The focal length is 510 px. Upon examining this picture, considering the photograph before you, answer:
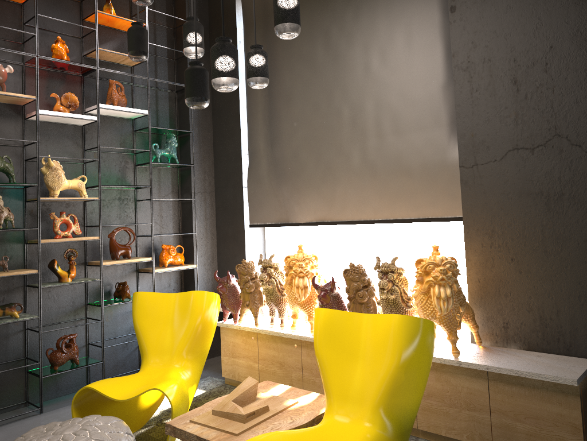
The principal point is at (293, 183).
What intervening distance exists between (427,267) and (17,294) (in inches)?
125

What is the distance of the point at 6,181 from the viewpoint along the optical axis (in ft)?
13.1

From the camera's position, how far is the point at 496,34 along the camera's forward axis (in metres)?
3.19

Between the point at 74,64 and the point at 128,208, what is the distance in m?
1.38

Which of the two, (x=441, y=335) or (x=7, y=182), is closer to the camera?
(x=441, y=335)

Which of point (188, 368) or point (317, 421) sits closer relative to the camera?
point (317, 421)

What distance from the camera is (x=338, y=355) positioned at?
2.60 metres

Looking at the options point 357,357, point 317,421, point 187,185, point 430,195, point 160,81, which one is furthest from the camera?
point 187,185

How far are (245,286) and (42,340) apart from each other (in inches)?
67.5

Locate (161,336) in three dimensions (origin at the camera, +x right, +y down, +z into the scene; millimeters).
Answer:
(-938, 1085, 3600)

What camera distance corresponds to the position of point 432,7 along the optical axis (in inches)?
147

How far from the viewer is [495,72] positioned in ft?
10.5

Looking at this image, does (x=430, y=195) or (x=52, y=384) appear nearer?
(x=430, y=195)

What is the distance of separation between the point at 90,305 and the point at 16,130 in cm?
160

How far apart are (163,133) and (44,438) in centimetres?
317

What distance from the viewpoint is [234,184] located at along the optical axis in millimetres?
5126

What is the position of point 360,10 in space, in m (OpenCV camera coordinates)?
(0.55, -1.42, 4.15)

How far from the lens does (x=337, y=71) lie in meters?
4.29

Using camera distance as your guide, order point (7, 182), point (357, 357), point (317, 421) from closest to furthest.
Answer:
point (357, 357), point (317, 421), point (7, 182)

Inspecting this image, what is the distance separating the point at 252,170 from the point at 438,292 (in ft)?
8.28

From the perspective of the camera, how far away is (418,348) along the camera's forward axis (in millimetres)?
2400

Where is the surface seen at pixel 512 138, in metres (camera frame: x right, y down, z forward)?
(1.35, -0.28, 3.11)

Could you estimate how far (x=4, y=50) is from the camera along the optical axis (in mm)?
3812
